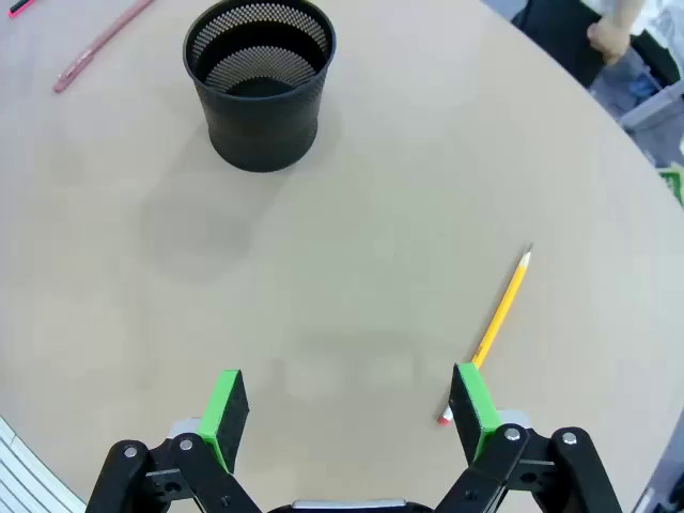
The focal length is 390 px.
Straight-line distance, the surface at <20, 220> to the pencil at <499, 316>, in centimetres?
Around 39.0 cm.
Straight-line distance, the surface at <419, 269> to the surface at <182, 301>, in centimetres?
Around 17.0 cm.
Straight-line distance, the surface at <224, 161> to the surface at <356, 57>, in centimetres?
Around 14.4 cm.
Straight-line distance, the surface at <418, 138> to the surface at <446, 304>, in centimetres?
Around 13.2 cm.
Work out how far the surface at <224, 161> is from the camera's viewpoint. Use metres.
Estimated at 0.269 m.
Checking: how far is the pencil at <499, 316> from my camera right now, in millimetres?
I'd say 278 mm.
